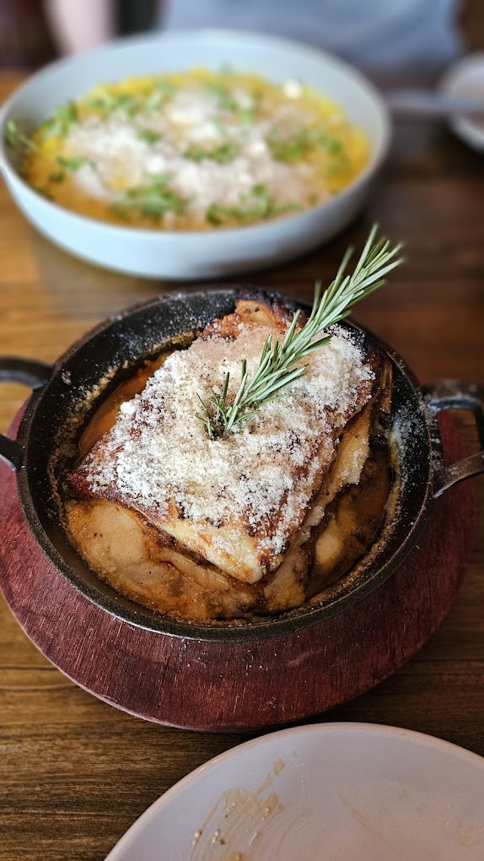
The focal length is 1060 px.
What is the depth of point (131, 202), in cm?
53.0
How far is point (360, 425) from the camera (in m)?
0.372
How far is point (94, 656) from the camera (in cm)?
35.5
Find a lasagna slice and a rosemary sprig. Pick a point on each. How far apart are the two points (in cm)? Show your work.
Lasagna slice: pixel (244, 469), depth ≈ 35.0 cm
Rosemary sprig: pixel (300, 340), depth ≈ 36.1 cm
Gap across the image ≈ 4.8 cm
Depth gap = 36.1 − 35.0 = 1.1 cm
Distance = √(gap across the image² + depth gap²) = √(4.8² + 1.1²) = 4.9 cm
